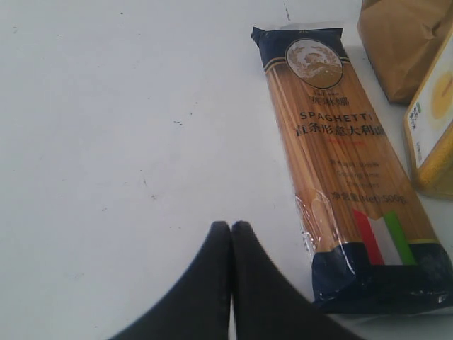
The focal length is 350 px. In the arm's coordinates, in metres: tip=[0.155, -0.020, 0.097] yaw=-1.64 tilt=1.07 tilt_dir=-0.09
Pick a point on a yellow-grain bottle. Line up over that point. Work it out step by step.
Yellow-grain bottle: pixel (435, 134)
Where the gripper would land: (220, 335)
Offset right in the image ≈ 0.136 m
Offset up in the image ≈ 0.106 m
Image right, in the arm's axes = (cos(yaw), sin(yaw)) = (cos(-1.64), sin(-1.64)) = (-0.069, -0.998)
Image up, in the arm's axes = (-sin(yaw), cos(yaw)) = (0.998, -0.069)
Move = offset right × image right + offset up × image up = 0.136 × (-0.069, -0.998) + 0.106 × (0.998, -0.069) = (0.096, -0.143) m
New position = tip + move = (0.155, -0.020) + (0.096, -0.143) = (0.251, -0.163) m
Length of the move = √(0.096² + (-0.143)²) = 0.172 m
Lined up to begin with (within 0.02 m)? 0.172 ≥ 0.02, so no
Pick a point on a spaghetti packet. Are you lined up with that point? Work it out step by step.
Spaghetti packet: pixel (340, 177)
Where the gripper would land: (220, 335)
Offset right in the image ≈ 0.068 m
Offset up in the image ≈ 0.070 m
Image right, in the arm's axes = (cos(yaw), sin(yaw)) = (cos(-1.64), sin(-1.64)) = (-0.069, -0.998)
Image up, in the arm's axes = (-sin(yaw), cos(yaw)) = (0.998, -0.069)
Move = offset right × image right + offset up × image up = 0.068 × (-0.069, -0.998) + 0.070 × (0.998, -0.069) = (0.065, -0.073) m
New position = tip + move = (0.155, -0.020) + (0.065, -0.073) = (0.220, -0.093) m
Length of the move = √(0.065² + (-0.073)²) = 0.098 m
Lined up (within 0.02 m)? 0.098 ≥ 0.02, so no
